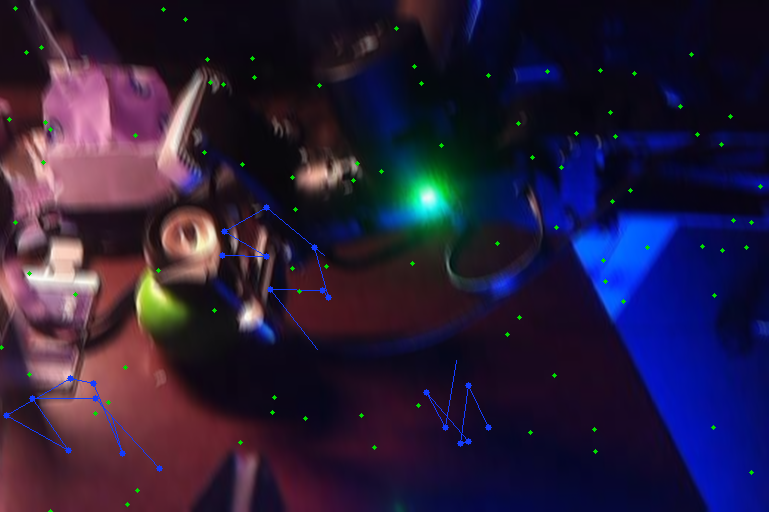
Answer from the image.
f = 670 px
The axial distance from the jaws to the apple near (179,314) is 304 mm.
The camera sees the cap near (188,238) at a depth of 460 mm.
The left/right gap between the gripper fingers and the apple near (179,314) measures 85 mm left.
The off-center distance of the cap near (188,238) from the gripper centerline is 77 mm left.
